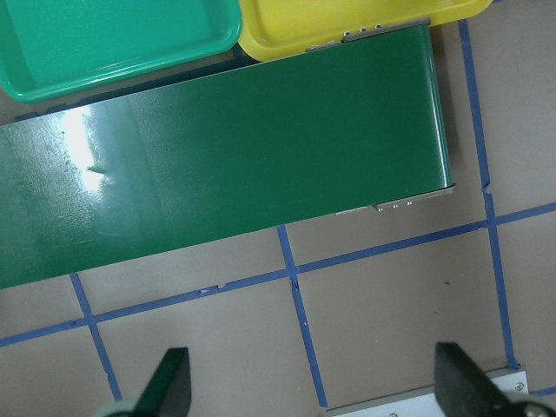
- What distance separates the surface at 357,103 from the camera? In cm, please. Round it. Number only.
= 37
- I need the actual distance from the surface at 407,233 to the surface at 160,44, not the on-screen one. In cm, please. Round it. Number only.
= 34
- For the surface at 94,340 and the surface at 19,136, whose distance to the camera is larger?
= surface at 94,340
- Give the depth of the surface at 60,161 relative to the camera. In cm, please. Round it. Number only.
= 37
- From the camera's point of view, is the surface at 407,233 more than 90 cm away? Return a boolean.
= false
- Depth check: which is nearer the camera, the surface at 160,44 or the surface at 360,50?
= surface at 360,50
